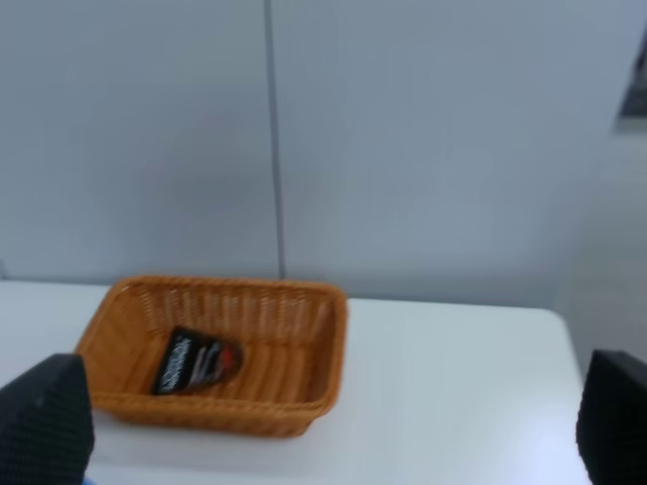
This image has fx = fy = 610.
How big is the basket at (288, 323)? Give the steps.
Physical size: about 29.4 cm
Opposite edges: (78, 345), (341, 362)
Size in pixels = sqrt((341 - 78)^2 + (362 - 345)^2) = 264 px
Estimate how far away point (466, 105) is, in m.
0.697
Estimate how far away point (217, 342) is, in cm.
69.2
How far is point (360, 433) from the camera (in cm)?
70.2
